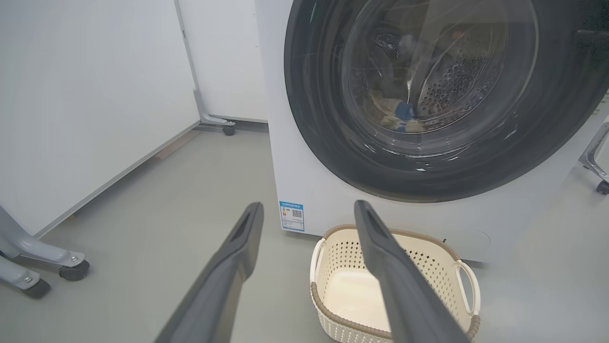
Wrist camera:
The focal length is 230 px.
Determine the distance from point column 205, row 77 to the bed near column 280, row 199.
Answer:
This image doesn't seem to have a bed in it.
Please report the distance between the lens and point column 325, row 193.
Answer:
57.0 centimeters
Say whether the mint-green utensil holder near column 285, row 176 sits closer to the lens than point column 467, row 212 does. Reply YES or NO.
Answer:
I can't see the mint-green utensil holder here.
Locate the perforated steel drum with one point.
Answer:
column 456, row 76
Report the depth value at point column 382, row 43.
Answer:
39.5 centimeters
